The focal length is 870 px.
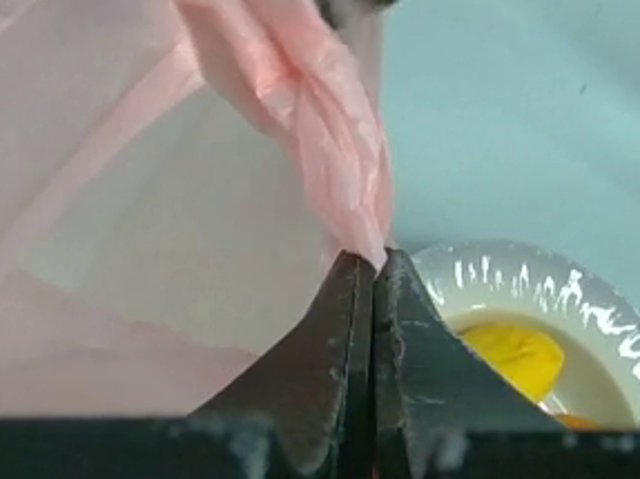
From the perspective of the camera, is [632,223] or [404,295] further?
[632,223]

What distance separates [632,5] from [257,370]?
0.504m

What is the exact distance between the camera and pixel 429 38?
46.7 cm

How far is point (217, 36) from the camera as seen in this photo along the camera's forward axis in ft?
0.495

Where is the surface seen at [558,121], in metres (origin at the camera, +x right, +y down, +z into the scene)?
(0.134, -0.067, 0.481)

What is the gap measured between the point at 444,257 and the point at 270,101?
255 millimetres

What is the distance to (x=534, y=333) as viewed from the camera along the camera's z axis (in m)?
0.387

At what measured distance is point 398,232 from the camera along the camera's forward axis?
0.428 metres

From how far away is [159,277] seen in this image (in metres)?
0.374

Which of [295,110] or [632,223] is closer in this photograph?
[295,110]

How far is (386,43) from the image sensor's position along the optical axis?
456 mm

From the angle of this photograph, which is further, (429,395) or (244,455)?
(429,395)

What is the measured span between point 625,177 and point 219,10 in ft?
1.273

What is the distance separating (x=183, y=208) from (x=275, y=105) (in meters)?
0.247

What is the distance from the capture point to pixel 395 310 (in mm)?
116

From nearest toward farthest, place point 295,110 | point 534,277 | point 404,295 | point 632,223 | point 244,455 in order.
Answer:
point 244,455 → point 404,295 → point 295,110 → point 534,277 → point 632,223

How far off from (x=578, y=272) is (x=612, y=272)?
0.221 feet

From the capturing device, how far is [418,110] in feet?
1.480

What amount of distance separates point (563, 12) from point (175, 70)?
404mm

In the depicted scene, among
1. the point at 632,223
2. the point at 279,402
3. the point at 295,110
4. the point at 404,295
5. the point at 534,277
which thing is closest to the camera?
the point at 279,402

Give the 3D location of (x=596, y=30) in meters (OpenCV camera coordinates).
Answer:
(0.167, -0.128, 0.511)

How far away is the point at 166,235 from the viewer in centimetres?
38.1

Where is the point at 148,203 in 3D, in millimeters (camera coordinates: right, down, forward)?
(-74, -17, 386)
